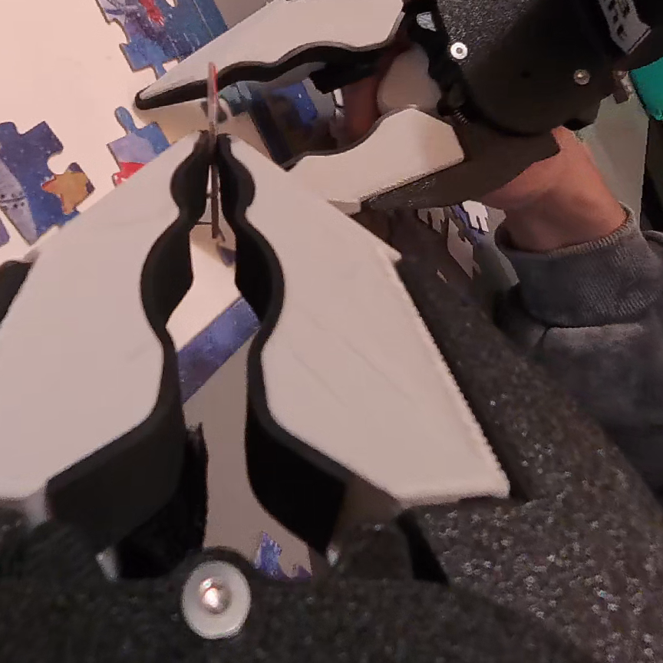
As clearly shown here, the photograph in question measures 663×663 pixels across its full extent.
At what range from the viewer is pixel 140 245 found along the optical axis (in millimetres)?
93

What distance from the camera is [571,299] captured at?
35.3cm

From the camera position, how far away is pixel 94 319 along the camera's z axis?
0.081 m

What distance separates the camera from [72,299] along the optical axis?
0.083 meters

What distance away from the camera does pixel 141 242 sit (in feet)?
0.306

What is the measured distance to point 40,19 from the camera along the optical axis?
176 mm

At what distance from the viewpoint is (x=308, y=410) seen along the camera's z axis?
0.250ft

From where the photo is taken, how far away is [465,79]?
21.1 cm
